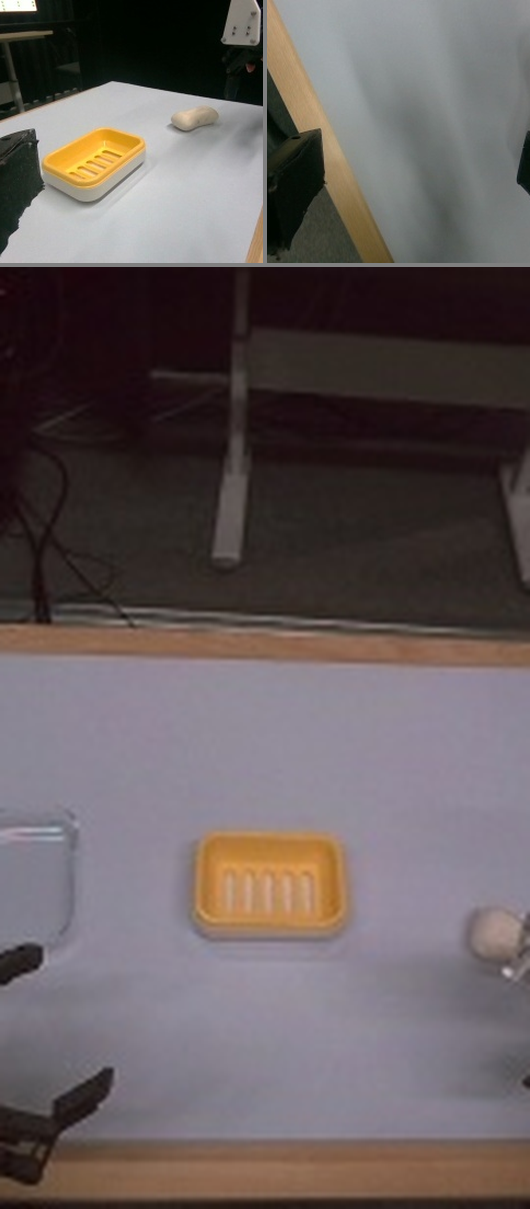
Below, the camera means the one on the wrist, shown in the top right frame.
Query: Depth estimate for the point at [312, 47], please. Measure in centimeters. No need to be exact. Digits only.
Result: 16
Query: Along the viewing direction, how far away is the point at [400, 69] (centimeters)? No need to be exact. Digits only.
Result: 16
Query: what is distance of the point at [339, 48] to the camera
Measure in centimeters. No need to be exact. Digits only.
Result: 16
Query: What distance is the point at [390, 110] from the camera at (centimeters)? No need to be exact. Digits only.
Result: 16
